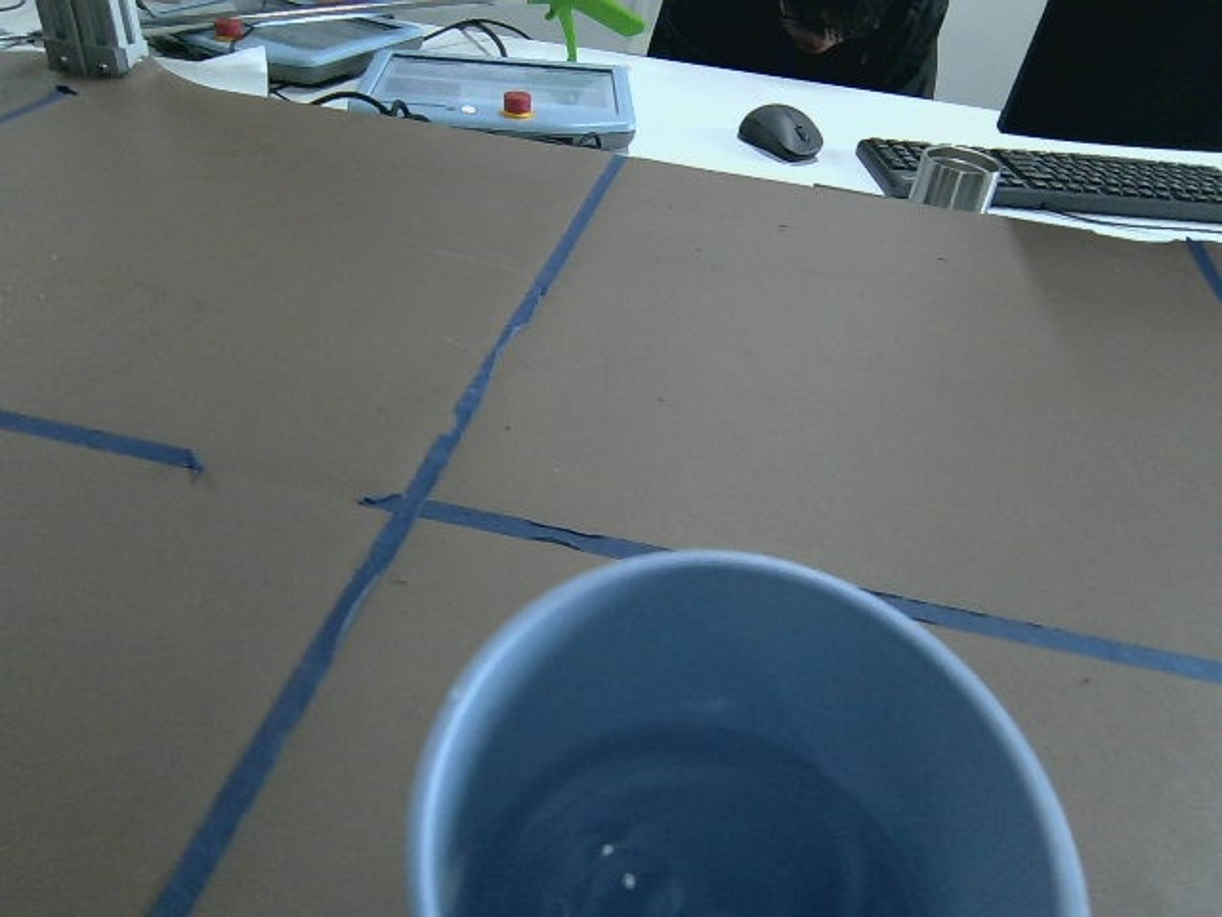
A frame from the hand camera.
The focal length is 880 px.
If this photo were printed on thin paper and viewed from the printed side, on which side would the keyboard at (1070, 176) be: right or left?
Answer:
Right
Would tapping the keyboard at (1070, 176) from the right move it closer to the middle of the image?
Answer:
Yes
